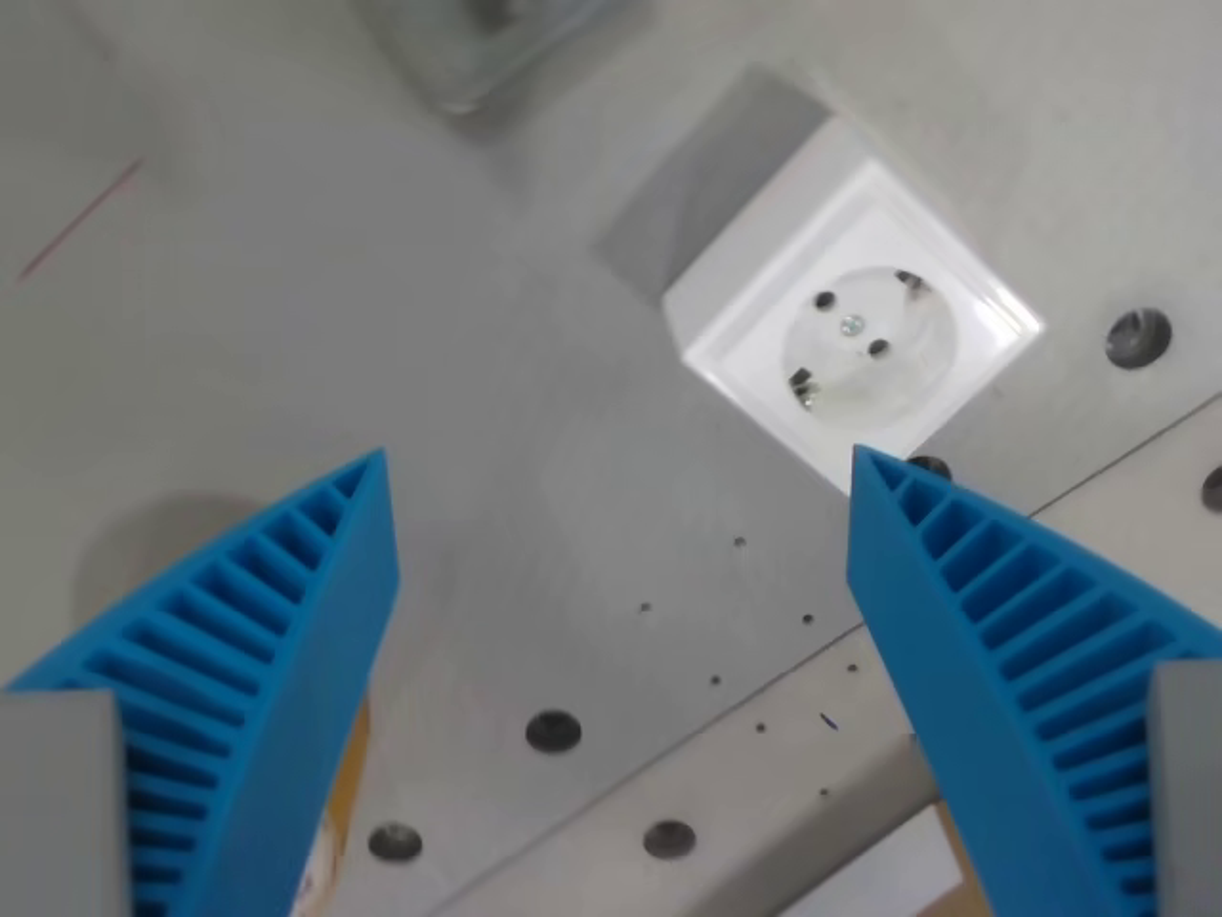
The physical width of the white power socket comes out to 0.072 m.
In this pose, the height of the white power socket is 0.051 m.
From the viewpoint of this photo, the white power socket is 0.280 m away.
